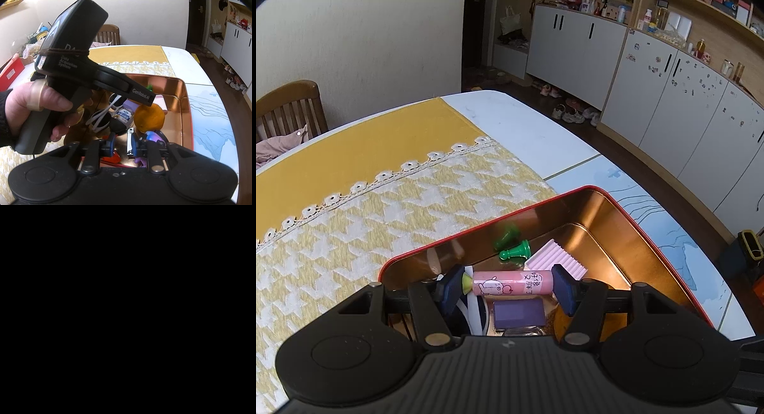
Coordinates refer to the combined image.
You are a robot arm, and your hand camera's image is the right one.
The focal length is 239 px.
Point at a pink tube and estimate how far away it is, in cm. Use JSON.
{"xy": [510, 282], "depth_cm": 14.2}
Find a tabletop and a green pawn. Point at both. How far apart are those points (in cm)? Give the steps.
Tabletop: at (510, 111), depth ≈ 38.7 cm
Green pawn: at (514, 252), depth ≈ 19.3 cm
Difference in the image plane ≈ 20.6 cm
Depth difference = 38.7 − 19.3 = 19.4 cm
Distance = √(difference in the image plane² + depth difference²) = √(20.6² + 19.4²) = 28.3 cm
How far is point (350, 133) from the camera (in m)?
0.307
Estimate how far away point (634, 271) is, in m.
0.183
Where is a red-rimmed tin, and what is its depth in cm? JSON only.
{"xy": [630, 220], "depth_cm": 16.9}
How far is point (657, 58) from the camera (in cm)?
114.8
